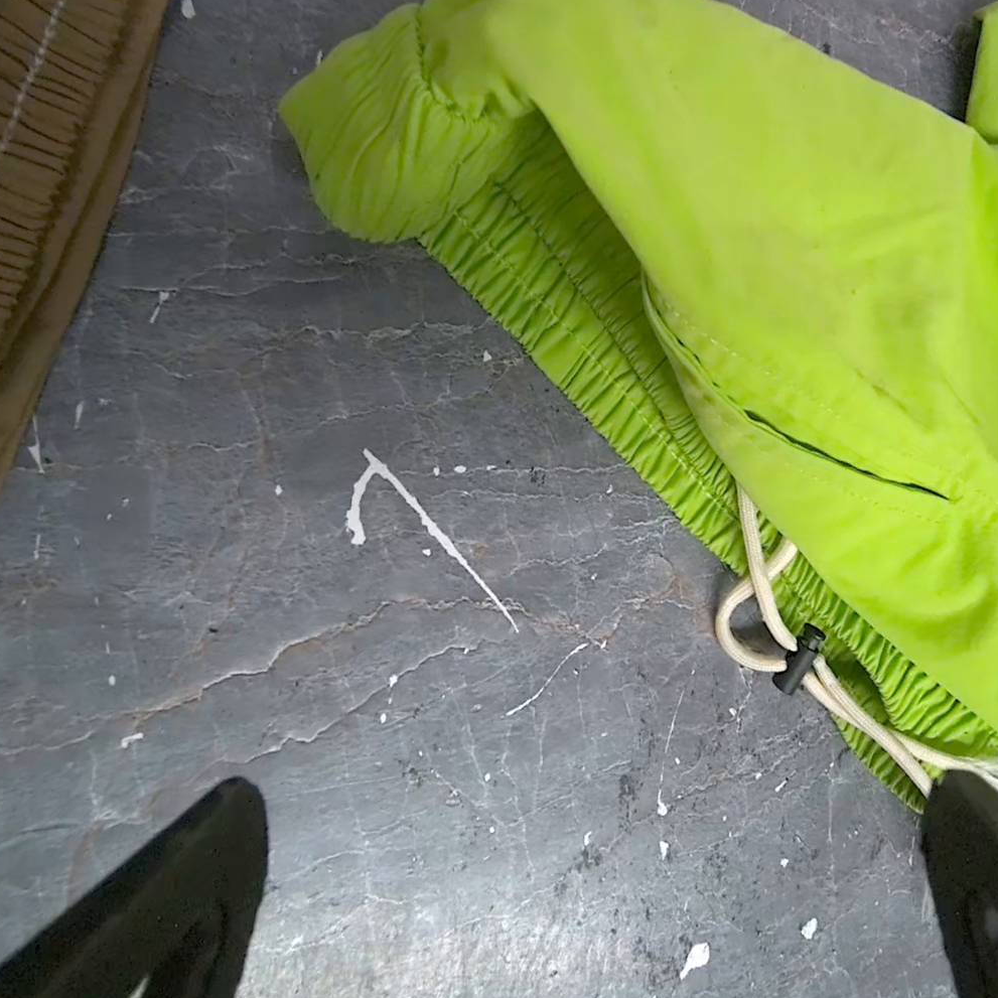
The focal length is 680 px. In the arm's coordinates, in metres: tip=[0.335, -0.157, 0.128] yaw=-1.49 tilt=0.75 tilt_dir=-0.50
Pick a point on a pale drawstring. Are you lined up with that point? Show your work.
Pale drawstring: pixel (831, 694)
Where the gripper would land if it went straight down: (411, 683)
Gap right in the image ≈ 0.155 m
Gap up in the image ≈ -0.017 m
Image right, in the arm's axes = (cos(yaw), sin(yaw)) = (cos(-1.49), sin(-1.49)) = (0.081, -0.997)
Image up, in the arm's axes = (-sin(yaw), cos(yaw)) = (0.997, 0.081)
Move = gap right · image right + gap up · image up = 0.155 · (0.081, -0.997) + (-0.017) · (0.997, 0.081) = (-0.004, -0.156) m
Target = tip + move = (0.335, -0.157) + (-0.004, -0.156) = (0.331, -0.313) m
Length of the move = √((-0.004)² + (-0.156)²) = 0.156 m
Lined up (within 0.02 m)? 0.156 ≥ 0.02, so no
